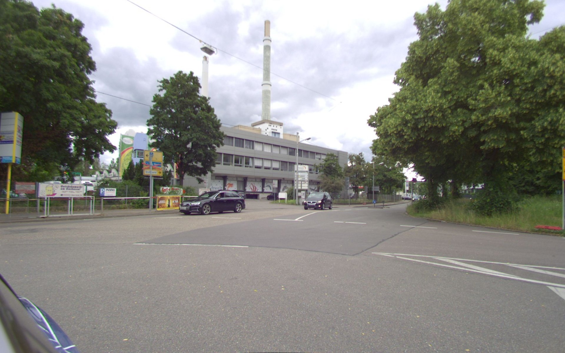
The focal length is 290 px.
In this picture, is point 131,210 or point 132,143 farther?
point 132,143

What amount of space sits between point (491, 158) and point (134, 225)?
729 inches

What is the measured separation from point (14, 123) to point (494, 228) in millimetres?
23993

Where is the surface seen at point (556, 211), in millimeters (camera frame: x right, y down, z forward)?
(20623, 2567, 21796)

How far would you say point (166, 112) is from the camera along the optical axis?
23733 millimetres

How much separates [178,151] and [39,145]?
897cm

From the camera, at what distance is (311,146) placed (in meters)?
69.7

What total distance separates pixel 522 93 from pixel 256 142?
4690 centimetres

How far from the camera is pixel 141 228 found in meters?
10.6

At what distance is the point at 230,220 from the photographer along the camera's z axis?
1383 centimetres

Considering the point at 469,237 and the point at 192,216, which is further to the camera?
the point at 192,216

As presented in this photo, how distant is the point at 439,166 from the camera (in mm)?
25003

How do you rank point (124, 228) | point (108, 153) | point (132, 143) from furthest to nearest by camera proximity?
point (132, 143) → point (108, 153) → point (124, 228)

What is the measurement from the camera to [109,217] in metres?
15.1

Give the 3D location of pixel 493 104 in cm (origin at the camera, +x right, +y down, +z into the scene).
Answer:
(977, -312, 1335)

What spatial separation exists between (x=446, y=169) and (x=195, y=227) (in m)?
21.9

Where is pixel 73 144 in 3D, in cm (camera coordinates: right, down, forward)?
(-1580, -234, 2270)

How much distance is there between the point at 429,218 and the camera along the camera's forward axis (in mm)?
18536

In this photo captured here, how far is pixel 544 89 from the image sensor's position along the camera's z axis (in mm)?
12435

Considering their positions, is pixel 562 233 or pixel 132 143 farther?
pixel 132 143

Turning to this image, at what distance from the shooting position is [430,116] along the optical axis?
1530cm

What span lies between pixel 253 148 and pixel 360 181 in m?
21.6

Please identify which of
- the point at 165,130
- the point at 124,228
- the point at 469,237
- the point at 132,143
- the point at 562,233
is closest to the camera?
the point at 469,237
